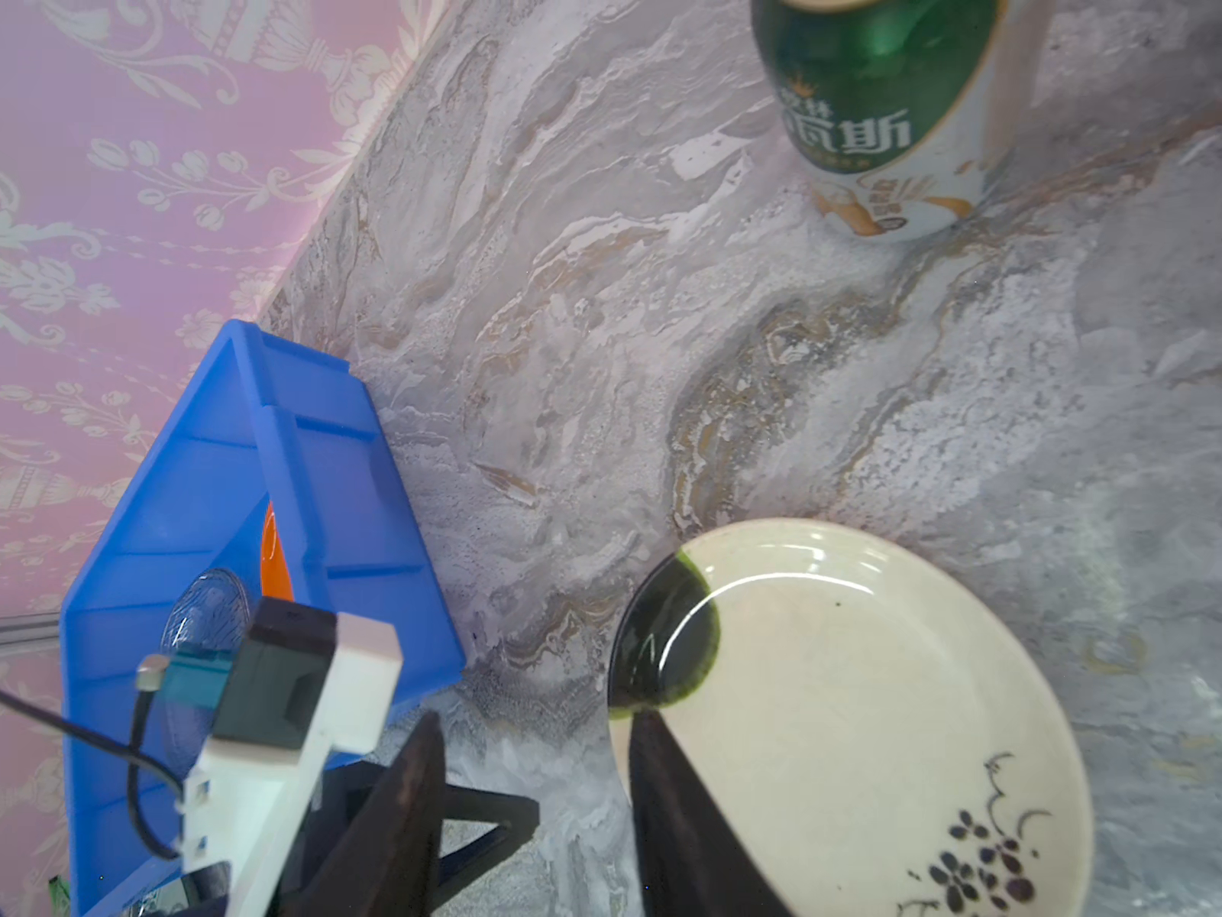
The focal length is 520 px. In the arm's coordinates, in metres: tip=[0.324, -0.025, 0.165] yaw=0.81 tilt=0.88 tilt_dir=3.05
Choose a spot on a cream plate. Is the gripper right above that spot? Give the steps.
Cream plate: at (864, 717)
Going straight down, the gripper lands at: (747, 633)
Error right in the picture ≈ 0.038 m
Error up in the picture ≈ -0.024 m
Picture right, in the arm's axes = (cos(yaw), sin(yaw)) = (cos(0.81), sin(0.81)) = (0.689, 0.724)
Picture up, in the arm's axes = (-sin(yaw), cos(yaw)) = (-0.724, 0.689)
Move = error right × picture right + error up × picture up = 0.038 × (0.689, 0.724) + (-0.024) × (-0.724, 0.689) = (0.044, 0.011) m
New position = tip + move = (0.324, -0.025) + (0.044, 0.011) = (0.368, -0.014) m
Distance to move = √(0.044² + 0.011²) = 0.045 m
Lined up (within 0.02 m)? 0.045 ≥ 0.02, so no
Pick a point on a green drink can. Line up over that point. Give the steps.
Green drink can: at (905, 81)
Going straight down, the gripper lands at: (747, 633)
Error right in the picture ≈ 0.071 m
Error up in the picture ≈ 0.135 m
Picture right, in the arm's axes = (cos(yaw), sin(yaw)) = (cos(0.81), sin(0.81)) = (0.689, 0.724)
Picture up, in the arm's axes = (-sin(yaw), cos(yaw)) = (-0.724, 0.689)
Move = error right × picture right + error up × picture up = 0.071 × (0.689, 0.724) + 0.135 × (-0.724, 0.689) = (-0.049, 0.144) m
New position = tip + move = (0.324, -0.025) + (-0.049, 0.144) = (0.275, 0.119) m
Distance to move = √((-0.049)² + 0.144²) = 0.152 m
Lined up to begin with (within 0.02 m)? 0.152 ≥ 0.02, so no
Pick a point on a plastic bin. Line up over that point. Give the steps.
Plastic bin: at (273, 431)
Going straight down, the gripper lands at: (747, 633)
Error right in the picture ≈ -0.209 m
Error up in the picture ≈ 0.091 m
Picture right, in the arm's axes = (cos(yaw), sin(yaw)) = (cos(0.81), sin(0.81)) = (0.689, 0.724)
Picture up, in the arm's axes = (-sin(yaw), cos(yaw)) = (-0.724, 0.689)
Move = error right × picture right + error up × picture up = -0.209 × (0.689, 0.724) + 0.091 × (-0.724, 0.689) = (-0.210, -0.089) m
New position = tip + move = (0.324, -0.025) + (-0.210, -0.089) = (0.114, -0.114) m
Distance to move = √((-0.210)² + (-0.089)²) = 0.228 m
Lined up to begin with (within 0.02 m)? 0.228 ≥ 0.02, so no
